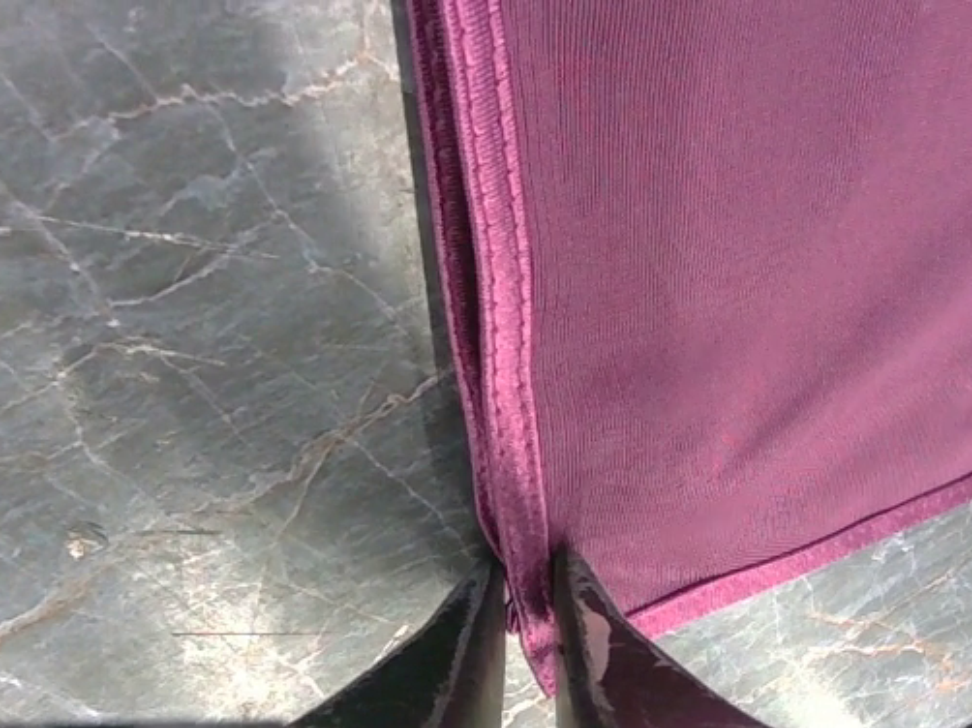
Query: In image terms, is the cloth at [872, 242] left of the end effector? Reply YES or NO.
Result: NO.
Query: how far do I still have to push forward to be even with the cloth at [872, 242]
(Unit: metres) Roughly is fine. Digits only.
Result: 0.03
